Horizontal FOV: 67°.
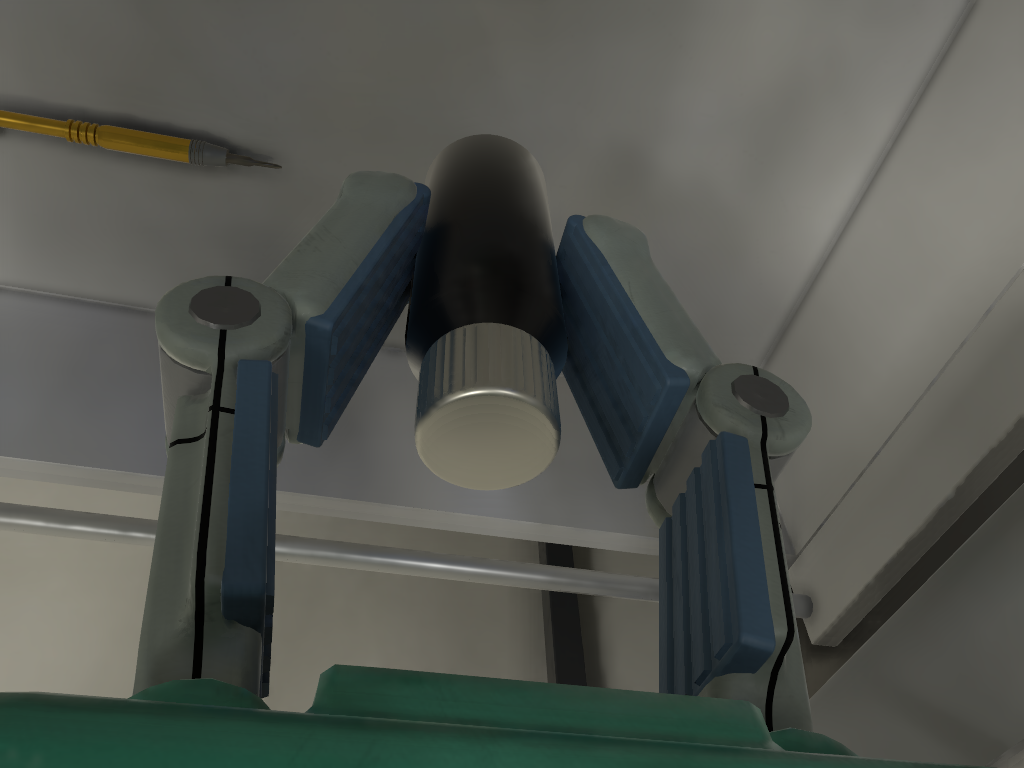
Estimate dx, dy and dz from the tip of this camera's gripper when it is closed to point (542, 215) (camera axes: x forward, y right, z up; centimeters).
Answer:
(0.5, 0.9, 1.3)

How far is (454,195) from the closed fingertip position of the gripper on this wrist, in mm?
17

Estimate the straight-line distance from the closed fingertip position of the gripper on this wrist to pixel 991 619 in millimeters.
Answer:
157

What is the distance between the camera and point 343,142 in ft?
1.05

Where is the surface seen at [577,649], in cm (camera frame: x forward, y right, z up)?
(73.4, 6.3, -25.4)

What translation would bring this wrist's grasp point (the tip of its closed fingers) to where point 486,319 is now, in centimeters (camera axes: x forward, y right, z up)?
(-2.0, 0.1, -0.7)

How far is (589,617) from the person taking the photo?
32.92 inches

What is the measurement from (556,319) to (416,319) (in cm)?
2.0

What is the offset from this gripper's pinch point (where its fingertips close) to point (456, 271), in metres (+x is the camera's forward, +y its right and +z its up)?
(-0.016, -0.004, 0.000)

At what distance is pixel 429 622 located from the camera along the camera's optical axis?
2.583ft

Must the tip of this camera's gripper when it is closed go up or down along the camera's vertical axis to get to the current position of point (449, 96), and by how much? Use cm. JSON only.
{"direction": "up", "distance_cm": 9.9}

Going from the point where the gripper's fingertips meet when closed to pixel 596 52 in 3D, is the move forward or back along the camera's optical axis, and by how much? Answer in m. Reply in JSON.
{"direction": "forward", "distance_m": 0.173}

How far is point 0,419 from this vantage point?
0.30 m

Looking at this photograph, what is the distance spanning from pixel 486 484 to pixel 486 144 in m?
0.07

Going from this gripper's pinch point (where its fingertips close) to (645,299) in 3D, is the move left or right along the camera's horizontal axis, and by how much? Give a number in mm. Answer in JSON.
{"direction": "right", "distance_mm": 23}

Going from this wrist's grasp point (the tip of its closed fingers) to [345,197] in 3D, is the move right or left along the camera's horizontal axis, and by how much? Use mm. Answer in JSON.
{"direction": "left", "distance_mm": 21}

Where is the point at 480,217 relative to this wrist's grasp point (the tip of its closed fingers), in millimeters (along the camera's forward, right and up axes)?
(-5, -1, 10)

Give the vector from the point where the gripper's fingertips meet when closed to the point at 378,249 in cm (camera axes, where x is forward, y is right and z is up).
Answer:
(-1.9, -1.4, 0.3)

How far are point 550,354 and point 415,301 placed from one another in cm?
2.2

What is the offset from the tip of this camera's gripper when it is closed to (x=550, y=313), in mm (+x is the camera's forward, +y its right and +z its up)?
(-16, 10, -6)
